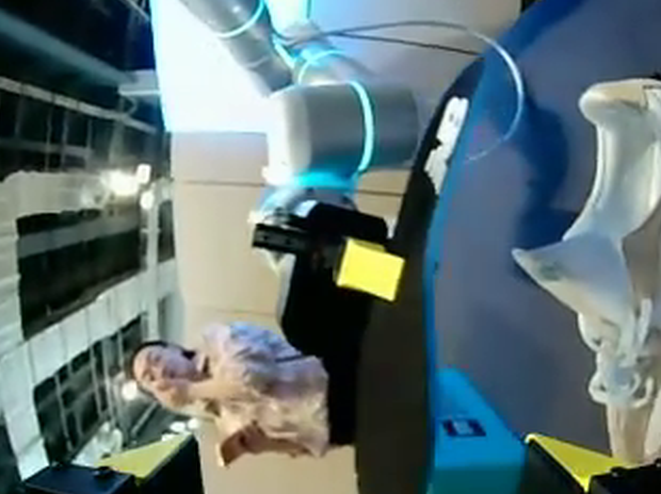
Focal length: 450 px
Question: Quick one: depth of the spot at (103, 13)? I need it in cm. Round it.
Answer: 467

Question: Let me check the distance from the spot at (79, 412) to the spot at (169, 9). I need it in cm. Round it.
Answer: 530

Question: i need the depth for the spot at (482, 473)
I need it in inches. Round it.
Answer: 19

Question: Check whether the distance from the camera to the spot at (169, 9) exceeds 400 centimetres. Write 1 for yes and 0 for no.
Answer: 0

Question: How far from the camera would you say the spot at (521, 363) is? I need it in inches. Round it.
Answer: 22

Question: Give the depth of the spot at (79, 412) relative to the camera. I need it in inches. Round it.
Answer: 196

